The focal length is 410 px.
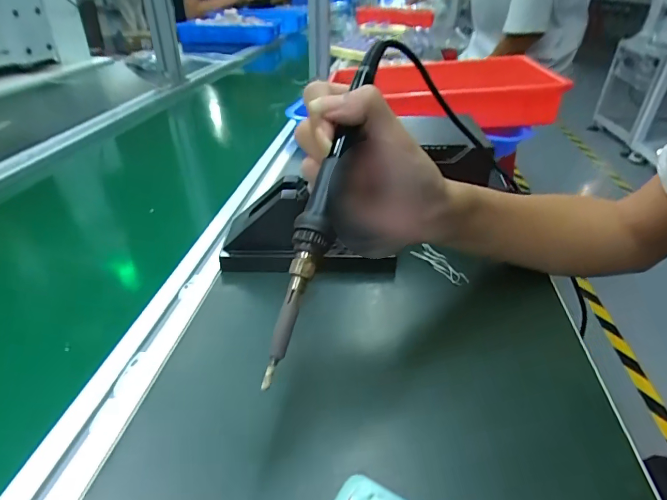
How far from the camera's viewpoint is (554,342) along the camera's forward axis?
36.2cm

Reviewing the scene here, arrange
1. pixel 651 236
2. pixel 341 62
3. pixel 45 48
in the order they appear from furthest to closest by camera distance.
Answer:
pixel 341 62
pixel 45 48
pixel 651 236

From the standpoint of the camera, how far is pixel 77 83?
109.0 cm

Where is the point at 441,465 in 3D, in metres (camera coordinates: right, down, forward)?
(0.090, 0.180, 0.344)

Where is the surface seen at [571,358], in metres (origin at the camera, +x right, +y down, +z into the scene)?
(0.204, 0.093, 0.355)

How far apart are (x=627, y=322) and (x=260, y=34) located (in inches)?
56.15

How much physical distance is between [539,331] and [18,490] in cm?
38.4

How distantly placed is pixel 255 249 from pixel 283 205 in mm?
52

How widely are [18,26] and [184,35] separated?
675 mm

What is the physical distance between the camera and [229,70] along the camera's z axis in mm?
1172

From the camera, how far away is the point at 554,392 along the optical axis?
1.141 feet

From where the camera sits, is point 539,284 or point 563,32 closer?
point 539,284

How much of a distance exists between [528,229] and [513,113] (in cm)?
34.6

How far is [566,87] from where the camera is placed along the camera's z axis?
587 millimetres

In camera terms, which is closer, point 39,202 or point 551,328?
point 551,328

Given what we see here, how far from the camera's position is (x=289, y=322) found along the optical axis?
0.202 m

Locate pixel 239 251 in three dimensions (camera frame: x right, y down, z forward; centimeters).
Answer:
(-8.4, 0.1, 37.0)

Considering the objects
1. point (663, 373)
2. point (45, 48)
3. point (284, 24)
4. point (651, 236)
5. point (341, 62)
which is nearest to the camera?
point (651, 236)

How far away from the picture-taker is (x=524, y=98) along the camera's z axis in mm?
589

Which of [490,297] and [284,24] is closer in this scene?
[490,297]

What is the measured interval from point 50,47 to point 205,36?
609 mm

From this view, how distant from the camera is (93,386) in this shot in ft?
0.899

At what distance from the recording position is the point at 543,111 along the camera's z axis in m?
0.606
